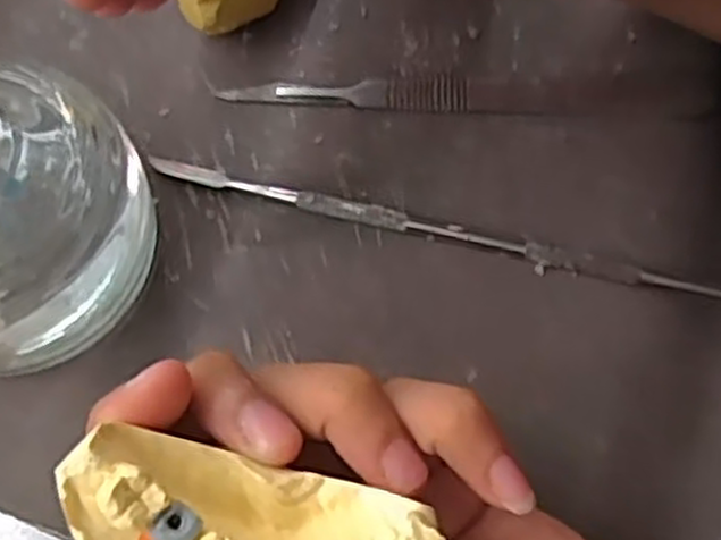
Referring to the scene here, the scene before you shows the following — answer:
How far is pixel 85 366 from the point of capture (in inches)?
9.24

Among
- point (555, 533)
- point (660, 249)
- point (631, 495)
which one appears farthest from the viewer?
point (660, 249)

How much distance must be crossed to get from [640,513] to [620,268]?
62mm

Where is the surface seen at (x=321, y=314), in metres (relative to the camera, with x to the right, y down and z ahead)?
(-0.010, 0.012, 0.240)

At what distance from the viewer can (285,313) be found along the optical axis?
0.788ft

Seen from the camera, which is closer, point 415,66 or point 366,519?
point 366,519

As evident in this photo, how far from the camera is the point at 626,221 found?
0.24 meters

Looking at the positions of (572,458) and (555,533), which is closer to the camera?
(555,533)

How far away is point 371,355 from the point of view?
9.28 inches

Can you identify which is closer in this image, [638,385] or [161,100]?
[638,385]

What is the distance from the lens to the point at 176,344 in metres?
0.24

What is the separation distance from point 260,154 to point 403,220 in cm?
4.7

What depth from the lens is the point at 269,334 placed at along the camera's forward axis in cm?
23.8

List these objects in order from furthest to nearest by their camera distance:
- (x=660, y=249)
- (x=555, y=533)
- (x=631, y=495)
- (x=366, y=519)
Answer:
(x=660, y=249) → (x=631, y=495) → (x=555, y=533) → (x=366, y=519)

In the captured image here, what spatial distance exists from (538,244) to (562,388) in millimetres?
38

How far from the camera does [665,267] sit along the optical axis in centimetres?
24.3

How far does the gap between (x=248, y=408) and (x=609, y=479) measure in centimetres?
10.0

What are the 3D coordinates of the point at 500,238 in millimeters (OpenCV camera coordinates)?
(38, -8, 245)

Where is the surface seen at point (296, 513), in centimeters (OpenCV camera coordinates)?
(-1.2, 4.5, 16.8)

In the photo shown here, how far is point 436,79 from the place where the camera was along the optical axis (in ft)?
0.86

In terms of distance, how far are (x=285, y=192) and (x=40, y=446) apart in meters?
0.09

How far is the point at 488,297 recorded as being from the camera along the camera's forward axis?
239mm

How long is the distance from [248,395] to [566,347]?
3.72 inches
